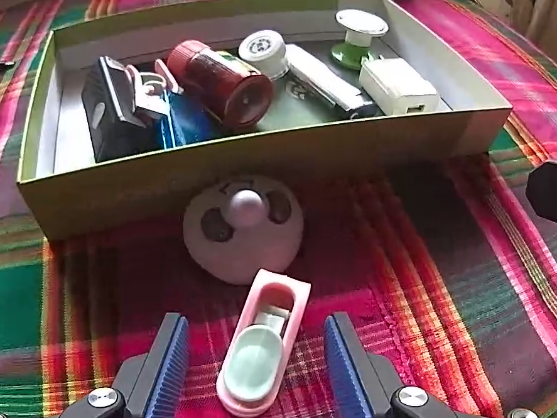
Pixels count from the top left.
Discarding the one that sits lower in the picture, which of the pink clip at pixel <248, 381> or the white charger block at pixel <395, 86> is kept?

the white charger block

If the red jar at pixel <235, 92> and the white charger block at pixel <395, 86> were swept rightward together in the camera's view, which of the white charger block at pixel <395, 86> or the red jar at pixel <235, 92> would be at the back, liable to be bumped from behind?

the red jar

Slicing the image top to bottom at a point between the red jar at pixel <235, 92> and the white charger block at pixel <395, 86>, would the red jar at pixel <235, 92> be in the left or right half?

left

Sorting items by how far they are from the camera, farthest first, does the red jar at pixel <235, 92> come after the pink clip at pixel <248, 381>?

no

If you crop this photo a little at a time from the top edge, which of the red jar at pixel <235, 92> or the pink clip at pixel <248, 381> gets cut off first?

the red jar

